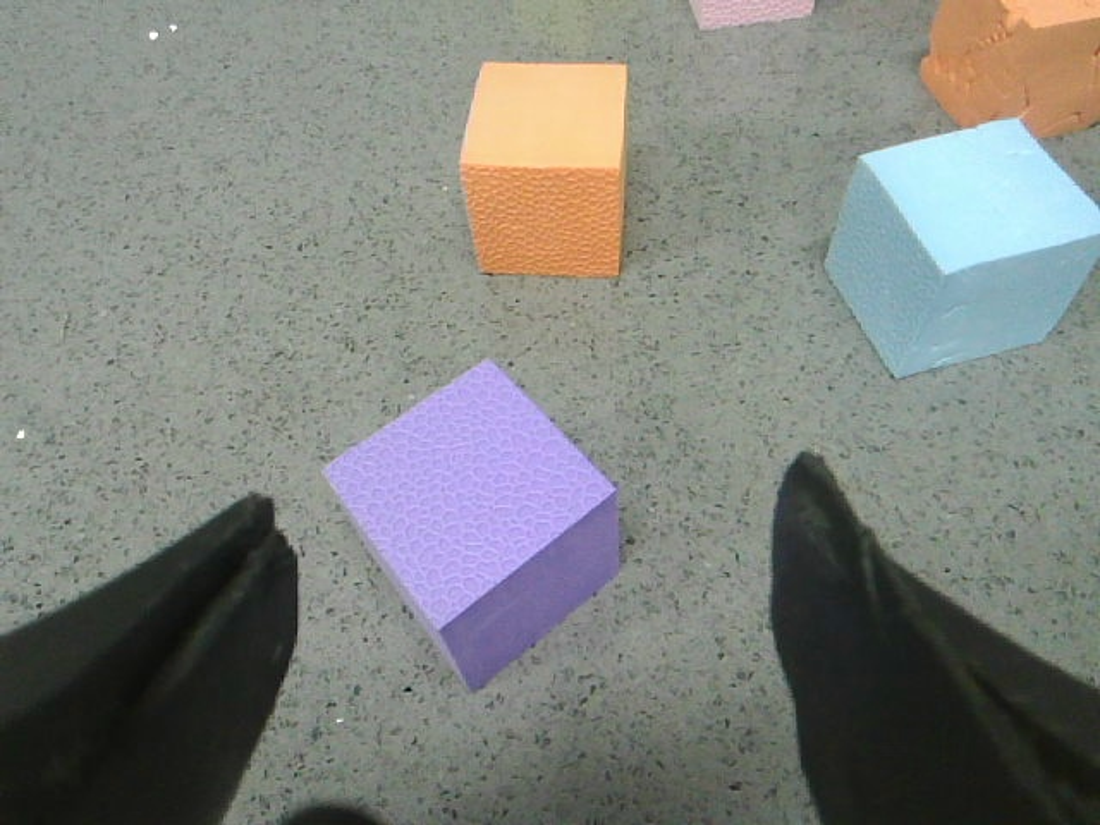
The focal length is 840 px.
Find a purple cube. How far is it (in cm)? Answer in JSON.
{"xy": [478, 507], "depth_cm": 22.7}
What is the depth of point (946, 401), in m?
0.306
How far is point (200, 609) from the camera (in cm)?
8.7
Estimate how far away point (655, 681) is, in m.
0.256
